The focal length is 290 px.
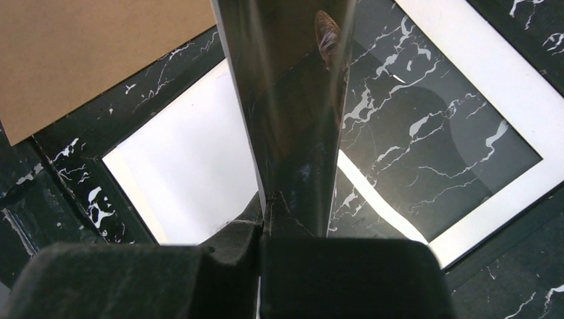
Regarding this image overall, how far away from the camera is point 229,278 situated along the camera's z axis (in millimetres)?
47

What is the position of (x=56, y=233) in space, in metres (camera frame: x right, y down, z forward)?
(-0.266, 0.084, 0.336)

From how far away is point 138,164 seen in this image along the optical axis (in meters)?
0.319

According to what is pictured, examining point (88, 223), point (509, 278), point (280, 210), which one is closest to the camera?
point (280, 210)

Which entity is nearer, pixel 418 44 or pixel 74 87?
pixel 418 44

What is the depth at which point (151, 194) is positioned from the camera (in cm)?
31.7

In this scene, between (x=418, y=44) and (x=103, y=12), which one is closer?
(x=418, y=44)

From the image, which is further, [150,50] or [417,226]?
[150,50]

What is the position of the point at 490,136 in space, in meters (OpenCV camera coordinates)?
(0.204, -0.025, 0.281)

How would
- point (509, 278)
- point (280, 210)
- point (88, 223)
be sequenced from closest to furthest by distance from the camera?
point (280, 210)
point (509, 278)
point (88, 223)

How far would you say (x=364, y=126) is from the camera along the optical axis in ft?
0.977

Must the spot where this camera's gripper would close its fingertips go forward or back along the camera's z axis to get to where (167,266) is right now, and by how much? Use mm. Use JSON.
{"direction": "back", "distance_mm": 118}

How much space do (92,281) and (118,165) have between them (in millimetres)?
332

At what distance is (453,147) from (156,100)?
321mm

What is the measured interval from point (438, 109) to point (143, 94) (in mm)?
323

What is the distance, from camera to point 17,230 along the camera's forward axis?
0.337m

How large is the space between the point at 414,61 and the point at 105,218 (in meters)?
0.380

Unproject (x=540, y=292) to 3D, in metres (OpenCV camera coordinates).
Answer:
(0.240, 0.121, 0.266)

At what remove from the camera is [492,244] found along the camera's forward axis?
0.882ft

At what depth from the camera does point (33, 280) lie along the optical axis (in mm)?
31

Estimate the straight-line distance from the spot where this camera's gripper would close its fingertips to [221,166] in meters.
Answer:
0.174

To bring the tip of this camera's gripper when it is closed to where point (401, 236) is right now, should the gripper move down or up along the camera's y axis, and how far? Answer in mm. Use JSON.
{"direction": "down", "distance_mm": 56}

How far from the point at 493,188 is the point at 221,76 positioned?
0.300m

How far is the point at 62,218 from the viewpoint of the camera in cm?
33.6

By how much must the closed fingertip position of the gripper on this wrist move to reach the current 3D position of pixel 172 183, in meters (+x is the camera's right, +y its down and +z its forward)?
(-0.113, 0.005, 0.167)

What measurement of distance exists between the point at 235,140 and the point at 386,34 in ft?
0.642

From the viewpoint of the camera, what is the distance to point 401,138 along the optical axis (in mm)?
292
